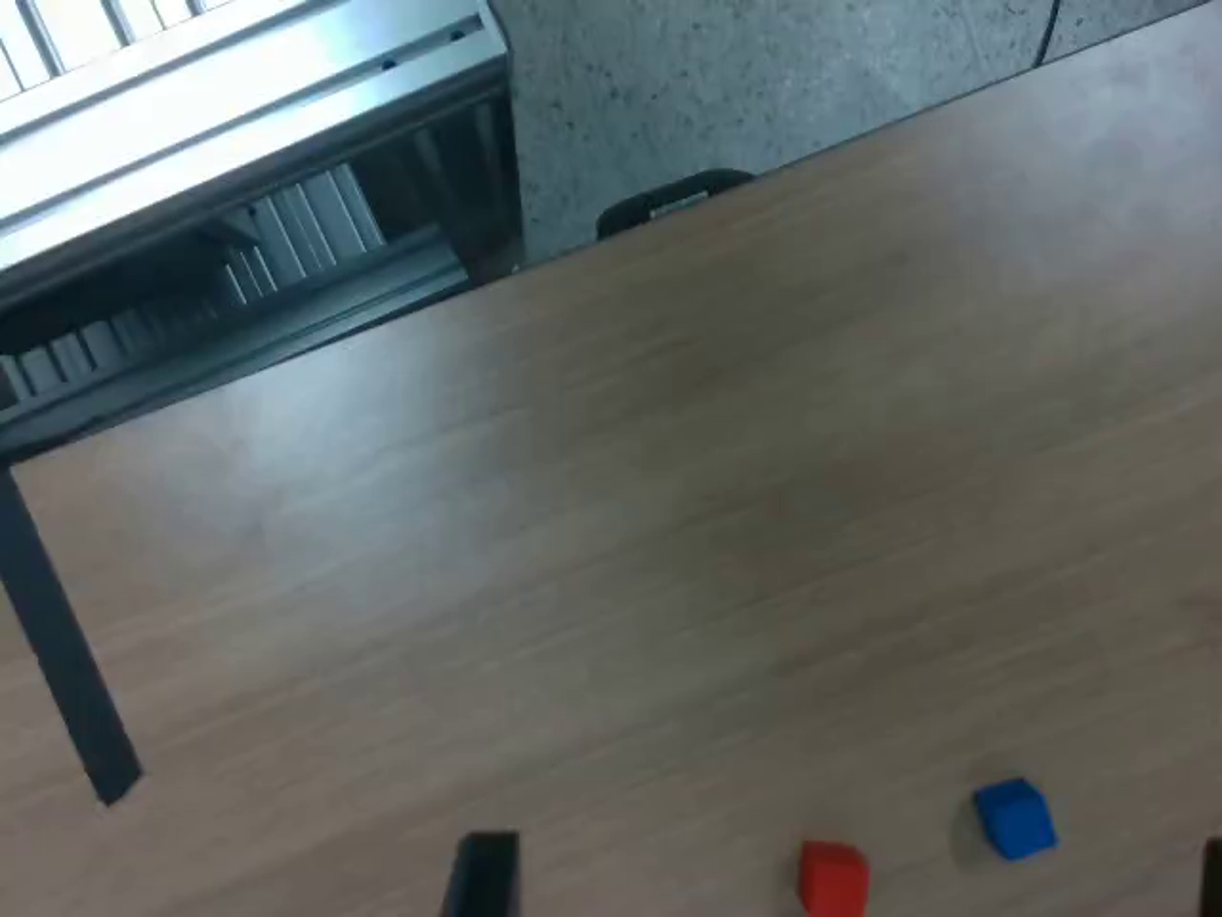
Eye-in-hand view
the dark-blue cube, width
Report lengths in inches. -> About 1.2 inches, judging by the image.
What's the camera depth reading for the dark-blue cube, in inches? -> Roughly 20.9 inches.
